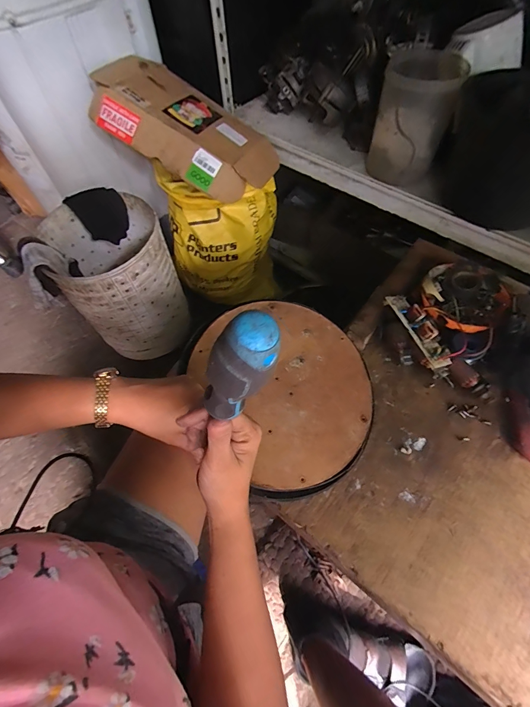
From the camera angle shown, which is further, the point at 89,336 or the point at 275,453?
the point at 89,336

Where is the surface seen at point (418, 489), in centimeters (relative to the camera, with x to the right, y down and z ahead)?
(22.4, 19.9, 48.8)

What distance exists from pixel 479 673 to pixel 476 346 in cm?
43.6

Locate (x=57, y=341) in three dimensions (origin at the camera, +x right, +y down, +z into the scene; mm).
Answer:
(-634, -35, 1023)

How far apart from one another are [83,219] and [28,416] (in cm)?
58.7

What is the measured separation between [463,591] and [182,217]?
0.900 metres

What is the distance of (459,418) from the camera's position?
0.538m

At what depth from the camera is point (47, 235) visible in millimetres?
732

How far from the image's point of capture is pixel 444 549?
45.0 cm

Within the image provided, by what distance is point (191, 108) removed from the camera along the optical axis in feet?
2.277

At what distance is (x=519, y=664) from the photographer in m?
0.387

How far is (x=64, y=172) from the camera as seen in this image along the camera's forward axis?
0.790 m

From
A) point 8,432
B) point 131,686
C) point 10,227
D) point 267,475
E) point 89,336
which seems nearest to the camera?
point 131,686

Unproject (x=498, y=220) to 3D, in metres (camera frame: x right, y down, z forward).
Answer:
(0.419, -0.238, 0.600)

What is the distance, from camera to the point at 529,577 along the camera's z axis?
17.04 inches

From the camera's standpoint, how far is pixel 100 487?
48.8 cm

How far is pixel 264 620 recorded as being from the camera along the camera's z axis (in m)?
0.302

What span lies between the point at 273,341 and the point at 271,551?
717mm

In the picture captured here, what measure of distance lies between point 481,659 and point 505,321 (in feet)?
1.466

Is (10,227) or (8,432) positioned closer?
(8,432)

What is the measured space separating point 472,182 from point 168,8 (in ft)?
2.467

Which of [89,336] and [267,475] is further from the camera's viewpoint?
[89,336]

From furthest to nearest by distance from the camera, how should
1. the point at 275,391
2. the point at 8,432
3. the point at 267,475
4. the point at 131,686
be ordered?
the point at 275,391
the point at 267,475
the point at 8,432
the point at 131,686
